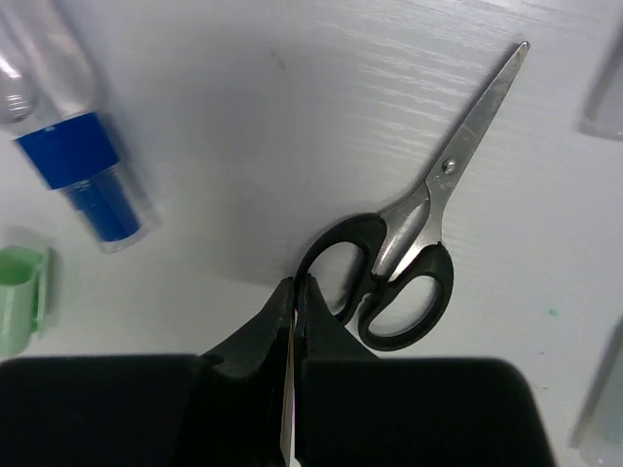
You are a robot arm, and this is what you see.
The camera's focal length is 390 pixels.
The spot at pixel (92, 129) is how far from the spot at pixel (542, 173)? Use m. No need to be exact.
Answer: approximately 0.14 metres
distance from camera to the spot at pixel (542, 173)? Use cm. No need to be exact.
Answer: approximately 13 centimetres
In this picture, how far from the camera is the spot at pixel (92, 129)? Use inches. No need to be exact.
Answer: approximately 4 inches
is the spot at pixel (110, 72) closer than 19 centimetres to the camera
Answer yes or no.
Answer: yes
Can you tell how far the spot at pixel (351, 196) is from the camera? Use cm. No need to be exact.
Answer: approximately 14 centimetres
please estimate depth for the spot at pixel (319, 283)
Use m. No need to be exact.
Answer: approximately 0.15 metres
